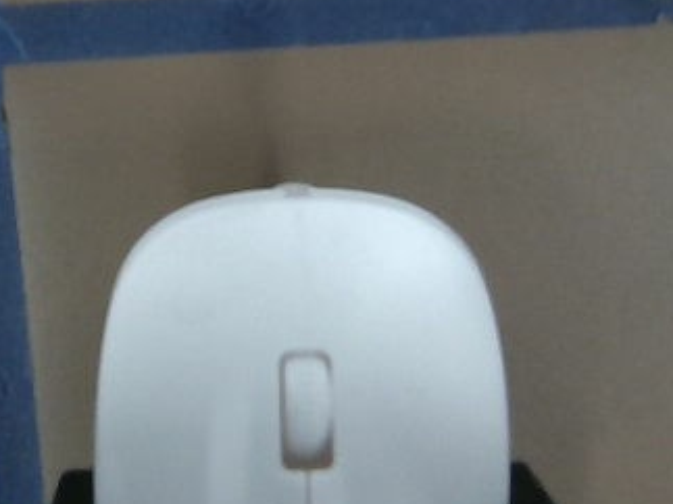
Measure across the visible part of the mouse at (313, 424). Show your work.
True size ≈ 5.6 cm
Endpoints: (96, 424), (507, 424)
Size in the image = 507 - 96 = 411 px
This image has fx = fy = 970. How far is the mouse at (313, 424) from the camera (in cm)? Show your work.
Distance from the camera = focal length × true size / size in the image = 970 × 5.6 / 411 = 13.2 cm
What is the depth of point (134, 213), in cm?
16.9
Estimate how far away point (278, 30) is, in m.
0.164
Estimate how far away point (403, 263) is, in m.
0.134
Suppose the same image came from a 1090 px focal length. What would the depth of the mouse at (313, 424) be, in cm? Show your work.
Distance from the camera = focal length × true size / size in the image = 1090 × 5.6 / 411 = 14.9 cm
